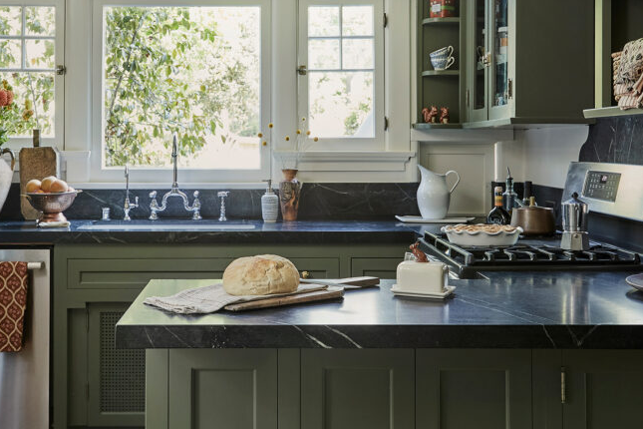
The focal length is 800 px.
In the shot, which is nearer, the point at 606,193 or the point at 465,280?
the point at 465,280

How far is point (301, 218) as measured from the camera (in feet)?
14.0

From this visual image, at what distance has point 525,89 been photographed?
10.4 feet

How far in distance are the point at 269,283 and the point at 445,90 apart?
259cm

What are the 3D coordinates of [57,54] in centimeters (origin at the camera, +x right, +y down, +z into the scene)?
(-139, -84, 411)

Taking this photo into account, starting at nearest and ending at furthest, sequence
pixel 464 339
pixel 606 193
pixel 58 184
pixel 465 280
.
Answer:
pixel 464 339 → pixel 465 280 → pixel 606 193 → pixel 58 184

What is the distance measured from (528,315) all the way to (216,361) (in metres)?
0.73

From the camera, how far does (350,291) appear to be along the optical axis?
2176 mm

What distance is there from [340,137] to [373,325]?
2602mm

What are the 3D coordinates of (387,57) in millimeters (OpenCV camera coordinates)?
(348, -834, 4253)

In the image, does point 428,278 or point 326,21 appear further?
point 326,21

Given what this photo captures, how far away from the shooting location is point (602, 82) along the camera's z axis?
2507 millimetres

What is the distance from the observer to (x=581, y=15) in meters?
3.16

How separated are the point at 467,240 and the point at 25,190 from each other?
2.22 m

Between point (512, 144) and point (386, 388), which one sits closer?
point (386, 388)

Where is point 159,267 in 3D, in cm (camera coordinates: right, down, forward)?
(-73, 24, 360)

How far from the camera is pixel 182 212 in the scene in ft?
13.8

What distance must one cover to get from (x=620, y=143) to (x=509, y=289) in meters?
1.21

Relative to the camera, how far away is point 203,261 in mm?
3613

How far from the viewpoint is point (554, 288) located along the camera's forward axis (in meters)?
2.26

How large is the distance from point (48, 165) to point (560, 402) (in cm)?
298

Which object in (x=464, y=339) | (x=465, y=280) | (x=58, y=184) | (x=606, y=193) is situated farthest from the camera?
(x=58, y=184)

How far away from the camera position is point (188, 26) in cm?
422
